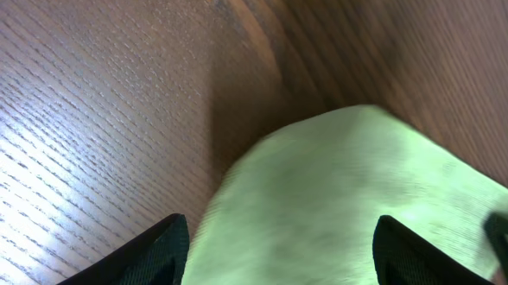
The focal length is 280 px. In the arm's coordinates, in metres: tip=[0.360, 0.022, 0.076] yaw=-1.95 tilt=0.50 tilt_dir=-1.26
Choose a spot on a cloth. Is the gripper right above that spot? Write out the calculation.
Cloth: pixel (344, 168)
Going straight down, the gripper lands at: (222, 163)
Error right in the picture ~ 0.091 m
Error up in the picture ~ -0.011 m
Picture right, in the arm's axes = (cos(yaw), sin(yaw)) = (cos(-1.95), sin(-1.95)) = (-0.370, -0.929)
Picture up, in the arm's axes = (-sin(yaw), cos(yaw)) = (0.929, -0.370)
Move = error right * picture right + error up * picture up = 0.091 * (-0.370, -0.929) + (-0.011) * (0.929, -0.370) = (-0.044, -0.080) m
Goal = tip + move = (0.360, 0.022) + (-0.044, -0.080) = (0.316, -0.058) m
Length of the move = sqrt((-0.044)**2 + (-0.080)**2) = 0.091 m
Lined up (within 0.02 m)? 0.091 >= 0.02, so no
